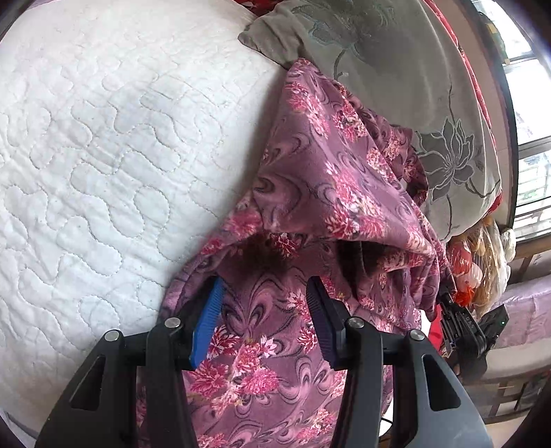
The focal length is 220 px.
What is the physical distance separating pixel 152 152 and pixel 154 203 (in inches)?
1.20

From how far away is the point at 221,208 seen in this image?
0.417 feet

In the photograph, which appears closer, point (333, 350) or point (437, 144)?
point (333, 350)

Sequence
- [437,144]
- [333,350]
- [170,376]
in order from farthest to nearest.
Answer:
1. [437,144]
2. [333,350]
3. [170,376]

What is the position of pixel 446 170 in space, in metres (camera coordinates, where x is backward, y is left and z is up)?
(-0.298, -0.322, 0.101)

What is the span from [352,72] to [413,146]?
0.506 ft

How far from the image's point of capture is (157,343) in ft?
0.191

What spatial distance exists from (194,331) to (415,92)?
1.176 feet

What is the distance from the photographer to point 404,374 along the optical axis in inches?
2.10

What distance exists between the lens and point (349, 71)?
8.16 inches

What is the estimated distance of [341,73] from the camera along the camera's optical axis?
0.689 ft

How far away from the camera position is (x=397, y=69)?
0.196 m

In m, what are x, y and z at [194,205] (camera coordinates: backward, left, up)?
(-0.117, 0.046, 0.011)

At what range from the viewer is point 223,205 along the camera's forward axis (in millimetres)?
128

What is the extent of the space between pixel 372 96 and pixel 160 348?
1.056 ft

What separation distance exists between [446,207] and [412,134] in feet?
0.699

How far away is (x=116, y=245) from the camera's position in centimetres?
8.7

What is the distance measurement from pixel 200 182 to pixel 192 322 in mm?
80

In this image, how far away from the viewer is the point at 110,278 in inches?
3.23

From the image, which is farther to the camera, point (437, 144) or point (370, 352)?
point (437, 144)

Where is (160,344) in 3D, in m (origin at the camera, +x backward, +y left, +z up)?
(-0.058, 0.040, -0.042)

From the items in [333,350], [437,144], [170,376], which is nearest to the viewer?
[170,376]

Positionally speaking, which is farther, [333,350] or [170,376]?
[333,350]
